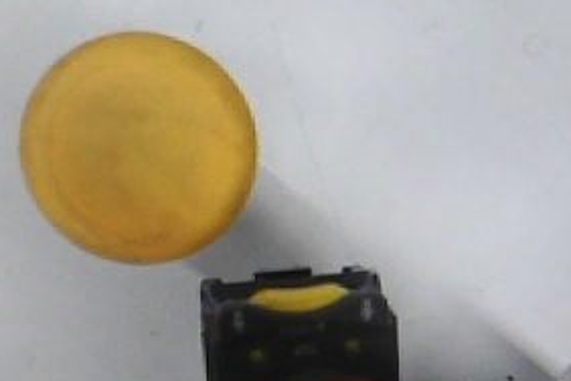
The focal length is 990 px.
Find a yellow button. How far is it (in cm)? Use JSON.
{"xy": [138, 146], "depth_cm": 16.4}
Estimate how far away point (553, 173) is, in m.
0.259
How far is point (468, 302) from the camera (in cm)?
25.9
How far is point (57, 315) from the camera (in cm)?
23.9
